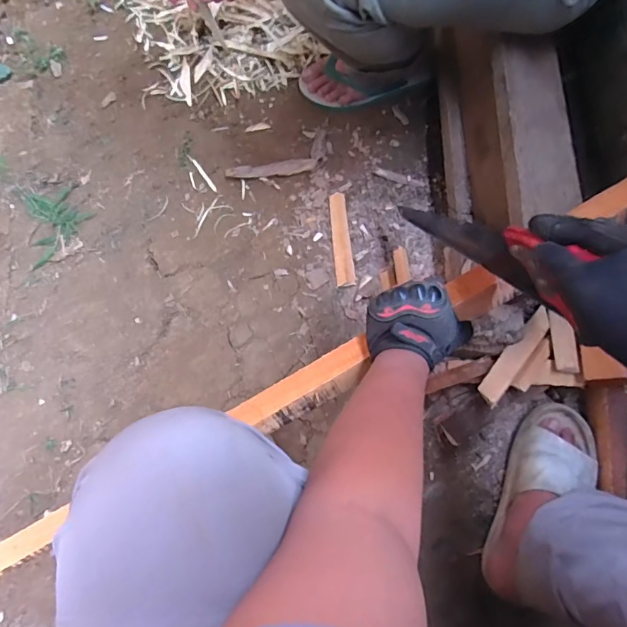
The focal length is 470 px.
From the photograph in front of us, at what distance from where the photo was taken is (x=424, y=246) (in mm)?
865

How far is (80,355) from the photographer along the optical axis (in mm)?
815

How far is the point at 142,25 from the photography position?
0.956m

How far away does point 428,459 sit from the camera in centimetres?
75.5

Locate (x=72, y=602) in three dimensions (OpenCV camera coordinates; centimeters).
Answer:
(-13.0, 15.6, 25.4)

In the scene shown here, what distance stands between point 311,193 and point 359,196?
90mm

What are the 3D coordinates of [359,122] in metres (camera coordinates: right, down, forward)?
(0.091, -0.378, 0.929)

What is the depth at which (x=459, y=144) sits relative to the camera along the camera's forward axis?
82.0 centimetres

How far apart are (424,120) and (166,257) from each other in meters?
0.572

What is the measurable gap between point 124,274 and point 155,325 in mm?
117

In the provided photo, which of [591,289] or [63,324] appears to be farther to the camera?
[63,324]

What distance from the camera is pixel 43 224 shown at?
0.881m

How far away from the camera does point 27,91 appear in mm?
944

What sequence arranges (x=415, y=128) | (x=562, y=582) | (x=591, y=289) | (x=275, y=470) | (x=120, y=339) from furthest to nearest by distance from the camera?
(x=415, y=128) → (x=120, y=339) → (x=562, y=582) → (x=591, y=289) → (x=275, y=470)

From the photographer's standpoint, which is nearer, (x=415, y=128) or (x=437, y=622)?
(x=437, y=622)

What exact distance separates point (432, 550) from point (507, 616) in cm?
14.7

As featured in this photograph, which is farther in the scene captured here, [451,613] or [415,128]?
[415,128]

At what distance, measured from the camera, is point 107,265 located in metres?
0.865

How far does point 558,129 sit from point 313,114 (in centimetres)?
44.7

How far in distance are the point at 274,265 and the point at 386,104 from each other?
39.6 centimetres

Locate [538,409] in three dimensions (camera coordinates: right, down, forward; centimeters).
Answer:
(36.4, 15.5, 76.2)

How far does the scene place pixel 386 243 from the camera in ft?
2.836

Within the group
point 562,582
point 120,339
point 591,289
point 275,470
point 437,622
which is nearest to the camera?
point 275,470
